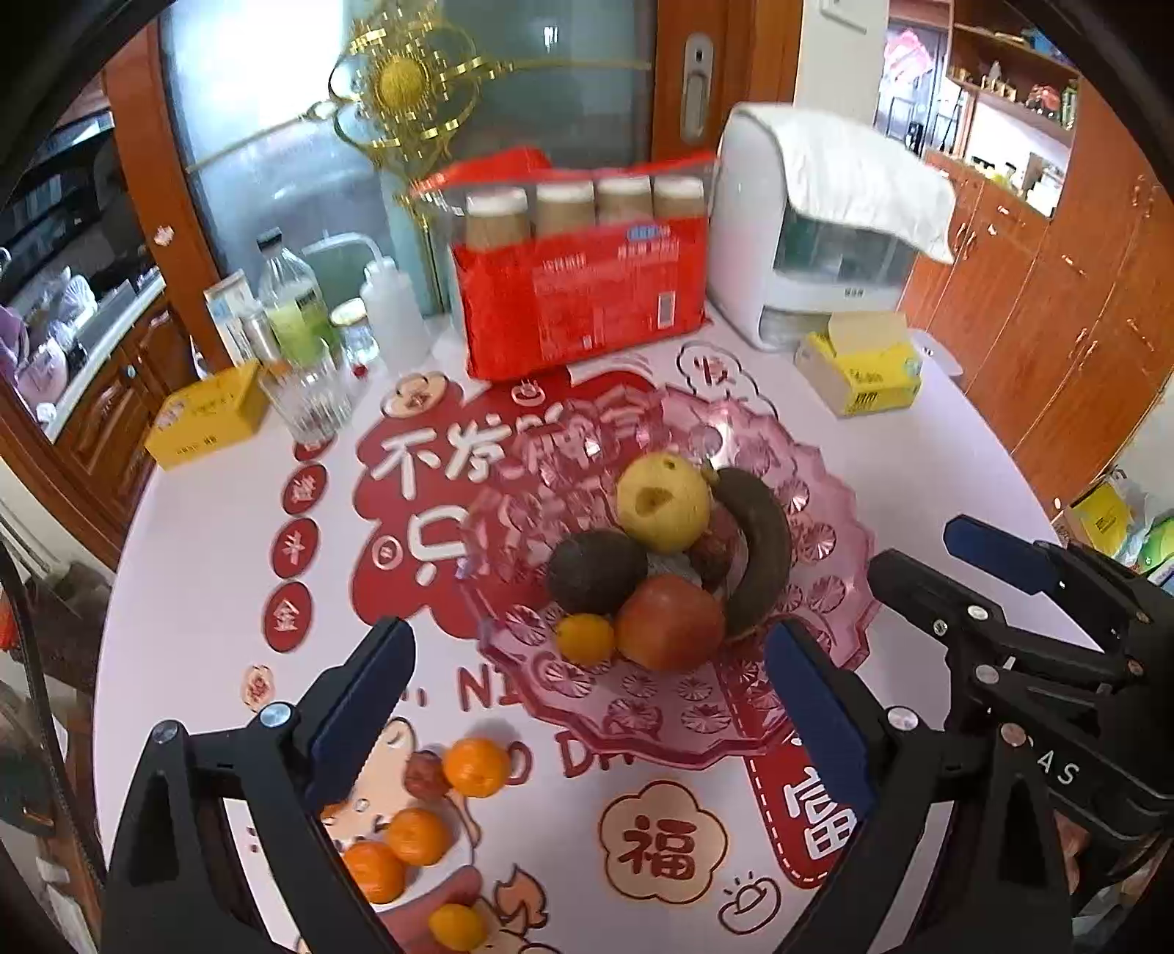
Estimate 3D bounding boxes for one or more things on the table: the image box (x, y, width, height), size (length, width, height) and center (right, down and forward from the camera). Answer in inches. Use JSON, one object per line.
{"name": "orange tangerine", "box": [382, 807, 71, 60], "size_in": [1.7, 1.4, 1.2], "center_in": [-4.0, 8.6, 7.8]}

